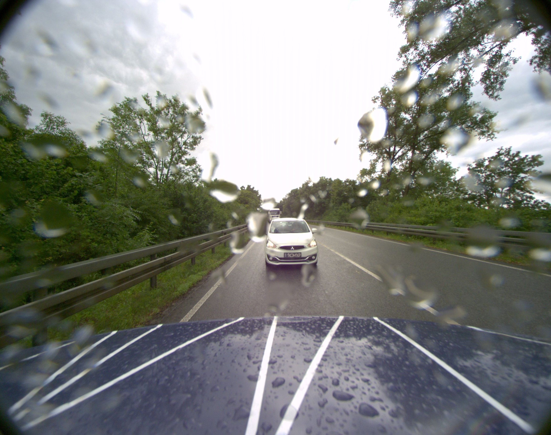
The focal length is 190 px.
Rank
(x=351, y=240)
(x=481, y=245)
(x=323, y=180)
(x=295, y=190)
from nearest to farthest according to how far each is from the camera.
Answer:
(x=481, y=245) < (x=351, y=240) < (x=323, y=180) < (x=295, y=190)

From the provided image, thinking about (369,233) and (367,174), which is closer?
(369,233)

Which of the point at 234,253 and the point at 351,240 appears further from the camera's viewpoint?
the point at 351,240

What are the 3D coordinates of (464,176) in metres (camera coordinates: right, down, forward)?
(30.54, -7.01, 31.49)

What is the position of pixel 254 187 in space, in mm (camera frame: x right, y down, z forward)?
(-6741, -10174, 60186)

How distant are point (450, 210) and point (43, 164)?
1810 centimetres

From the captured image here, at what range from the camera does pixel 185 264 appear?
16.3 ft

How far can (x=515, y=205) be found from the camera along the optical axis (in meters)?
24.5

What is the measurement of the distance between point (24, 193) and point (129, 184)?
2874 millimetres

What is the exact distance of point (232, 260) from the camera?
7.53m

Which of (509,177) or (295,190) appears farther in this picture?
(295,190)

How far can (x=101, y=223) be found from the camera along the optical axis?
529 centimetres

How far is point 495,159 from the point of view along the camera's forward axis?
27.4m

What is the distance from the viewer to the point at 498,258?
689 cm

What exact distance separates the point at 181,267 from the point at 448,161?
40.0m

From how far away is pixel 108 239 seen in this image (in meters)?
5.63

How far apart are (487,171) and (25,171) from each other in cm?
4304

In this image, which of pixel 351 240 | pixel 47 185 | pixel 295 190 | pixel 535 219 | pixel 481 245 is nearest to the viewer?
pixel 47 185

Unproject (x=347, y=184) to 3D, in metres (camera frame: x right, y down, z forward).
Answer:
(12.97, -6.38, 35.15)

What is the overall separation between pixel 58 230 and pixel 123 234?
1.24 m

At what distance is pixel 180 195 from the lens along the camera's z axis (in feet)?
33.5

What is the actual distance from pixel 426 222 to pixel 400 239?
1.89 metres

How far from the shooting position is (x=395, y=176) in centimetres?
2846
